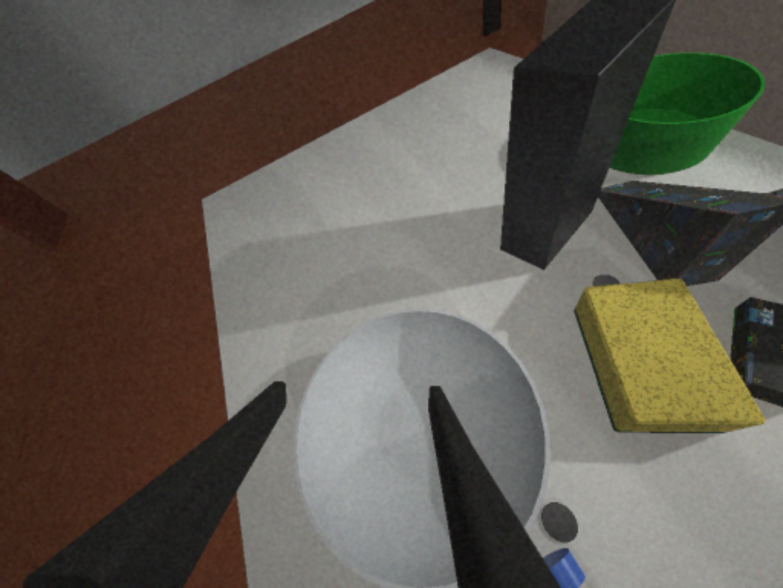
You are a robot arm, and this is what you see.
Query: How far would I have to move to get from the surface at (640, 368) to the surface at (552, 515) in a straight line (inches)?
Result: 5
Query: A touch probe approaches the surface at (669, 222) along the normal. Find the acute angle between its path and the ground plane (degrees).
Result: 0
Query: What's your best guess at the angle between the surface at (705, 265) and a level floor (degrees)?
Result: 90
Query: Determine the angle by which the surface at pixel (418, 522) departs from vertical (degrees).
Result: 54
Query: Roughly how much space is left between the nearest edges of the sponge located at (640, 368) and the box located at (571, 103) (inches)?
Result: 2
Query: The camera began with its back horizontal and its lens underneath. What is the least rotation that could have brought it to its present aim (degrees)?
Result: 36
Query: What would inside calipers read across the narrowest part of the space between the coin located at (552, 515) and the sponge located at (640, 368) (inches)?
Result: 3
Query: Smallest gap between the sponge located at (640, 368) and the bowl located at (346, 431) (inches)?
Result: 2
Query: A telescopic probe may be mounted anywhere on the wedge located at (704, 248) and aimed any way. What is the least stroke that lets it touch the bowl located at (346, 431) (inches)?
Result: 7
